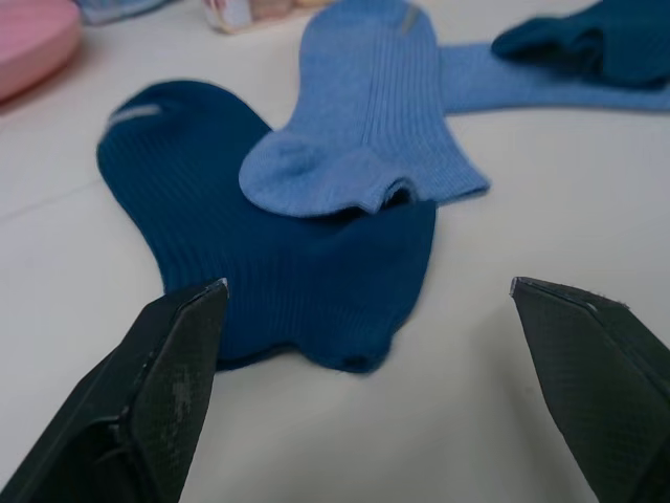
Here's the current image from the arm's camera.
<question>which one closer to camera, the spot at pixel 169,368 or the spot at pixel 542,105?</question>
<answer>spot at pixel 169,368</answer>
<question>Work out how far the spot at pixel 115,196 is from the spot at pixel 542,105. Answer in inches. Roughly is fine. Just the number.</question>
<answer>8</answer>
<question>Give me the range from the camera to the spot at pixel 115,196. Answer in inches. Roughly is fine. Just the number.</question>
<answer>7</answer>
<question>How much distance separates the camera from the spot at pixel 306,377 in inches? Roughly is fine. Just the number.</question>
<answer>4</answer>
